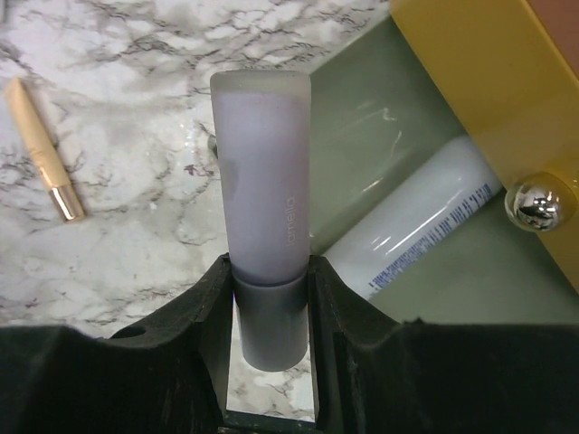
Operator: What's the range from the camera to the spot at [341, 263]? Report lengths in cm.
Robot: approximately 23.2 cm
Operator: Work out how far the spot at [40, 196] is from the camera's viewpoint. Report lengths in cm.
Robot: approximately 31.0 cm
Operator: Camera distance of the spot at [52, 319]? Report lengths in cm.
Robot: approximately 32.3 cm
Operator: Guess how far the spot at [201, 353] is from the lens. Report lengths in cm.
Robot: approximately 8.2 cm
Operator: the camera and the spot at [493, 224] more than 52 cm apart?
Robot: nope
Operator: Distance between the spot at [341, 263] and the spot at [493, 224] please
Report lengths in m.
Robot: approximately 0.120 m
